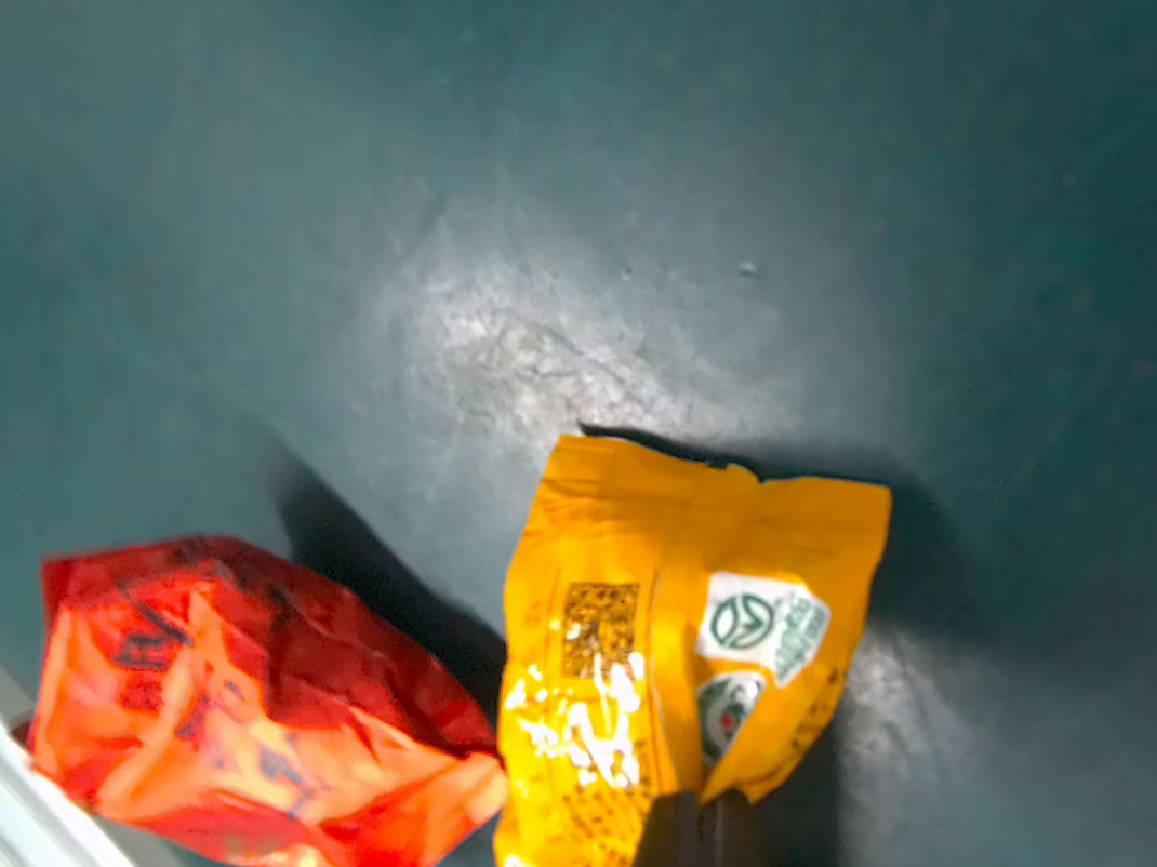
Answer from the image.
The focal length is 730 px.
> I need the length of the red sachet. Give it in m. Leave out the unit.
0.08
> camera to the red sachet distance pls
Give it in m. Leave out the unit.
0.13
